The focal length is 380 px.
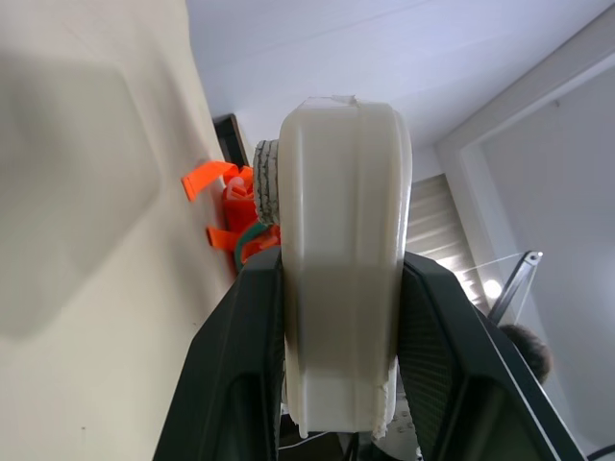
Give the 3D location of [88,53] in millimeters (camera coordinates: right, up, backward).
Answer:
(-107, 88, -184)

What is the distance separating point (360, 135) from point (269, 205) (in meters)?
0.027

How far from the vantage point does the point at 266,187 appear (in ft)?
0.291

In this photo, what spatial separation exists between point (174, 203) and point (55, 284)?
160mm

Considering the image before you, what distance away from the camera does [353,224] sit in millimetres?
78

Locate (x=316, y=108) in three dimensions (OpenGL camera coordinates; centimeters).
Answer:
(0.2, 2.6, -7.9)

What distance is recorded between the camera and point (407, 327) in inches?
3.12

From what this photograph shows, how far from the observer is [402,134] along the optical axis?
7.7cm

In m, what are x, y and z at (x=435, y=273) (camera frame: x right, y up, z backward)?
(0.026, -0.008, -0.077)

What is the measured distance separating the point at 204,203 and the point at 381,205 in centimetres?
33.4

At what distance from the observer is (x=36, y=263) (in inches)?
4.54

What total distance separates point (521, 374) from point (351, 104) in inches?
2.38

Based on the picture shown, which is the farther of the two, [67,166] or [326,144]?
[67,166]

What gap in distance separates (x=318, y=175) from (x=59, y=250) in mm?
101

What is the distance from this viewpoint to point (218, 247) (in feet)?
1.257

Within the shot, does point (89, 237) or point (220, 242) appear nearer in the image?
point (89, 237)

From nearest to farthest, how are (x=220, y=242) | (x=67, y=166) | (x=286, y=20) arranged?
(x=67, y=166)
(x=220, y=242)
(x=286, y=20)

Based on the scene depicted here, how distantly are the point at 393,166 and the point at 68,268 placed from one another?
116mm

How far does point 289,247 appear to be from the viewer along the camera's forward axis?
0.080m

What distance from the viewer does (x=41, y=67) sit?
141 mm

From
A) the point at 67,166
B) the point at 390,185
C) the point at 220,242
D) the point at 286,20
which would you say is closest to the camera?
the point at 390,185

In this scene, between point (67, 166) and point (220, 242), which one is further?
point (220, 242)

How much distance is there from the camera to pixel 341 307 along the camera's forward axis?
8.3 centimetres
